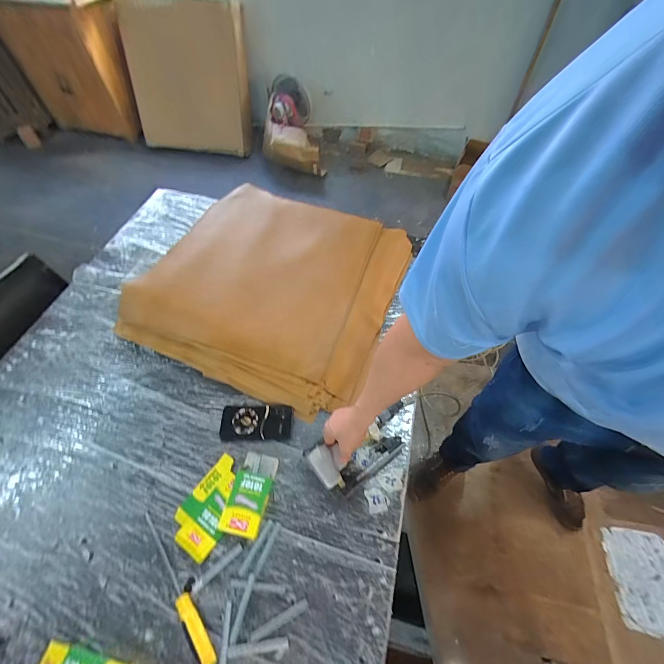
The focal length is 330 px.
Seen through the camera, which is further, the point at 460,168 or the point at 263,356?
the point at 460,168

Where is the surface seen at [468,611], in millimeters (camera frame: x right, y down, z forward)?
(400, 824, 953)

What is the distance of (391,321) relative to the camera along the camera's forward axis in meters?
0.933

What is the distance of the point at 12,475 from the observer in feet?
2.289

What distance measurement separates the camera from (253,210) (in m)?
1.063

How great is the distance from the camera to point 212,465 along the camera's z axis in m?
0.720

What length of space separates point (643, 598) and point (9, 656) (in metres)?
0.941

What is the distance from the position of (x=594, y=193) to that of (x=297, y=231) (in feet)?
3.182

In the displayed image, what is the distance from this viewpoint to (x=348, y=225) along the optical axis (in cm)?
104.9

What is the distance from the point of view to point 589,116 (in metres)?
0.159

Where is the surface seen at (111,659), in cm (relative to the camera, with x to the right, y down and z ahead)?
(-36.0, 53.4, 52.9)

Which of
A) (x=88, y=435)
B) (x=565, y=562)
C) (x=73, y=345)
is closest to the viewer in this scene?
(x=88, y=435)

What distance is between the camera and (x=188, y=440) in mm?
745

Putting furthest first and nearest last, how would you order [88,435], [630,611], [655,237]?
[88,435]
[630,611]
[655,237]

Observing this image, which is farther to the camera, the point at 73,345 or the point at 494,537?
the point at 494,537

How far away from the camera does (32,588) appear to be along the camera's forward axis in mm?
593

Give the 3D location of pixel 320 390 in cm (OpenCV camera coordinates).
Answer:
(-2.7, 13.9, 76.9)

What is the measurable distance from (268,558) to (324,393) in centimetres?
34.2

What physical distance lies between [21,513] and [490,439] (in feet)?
3.213

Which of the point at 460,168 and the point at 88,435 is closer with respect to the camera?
the point at 88,435

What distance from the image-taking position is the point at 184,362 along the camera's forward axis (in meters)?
0.833

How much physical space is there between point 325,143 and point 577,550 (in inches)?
109.84

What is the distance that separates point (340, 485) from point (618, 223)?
64.0 centimetres
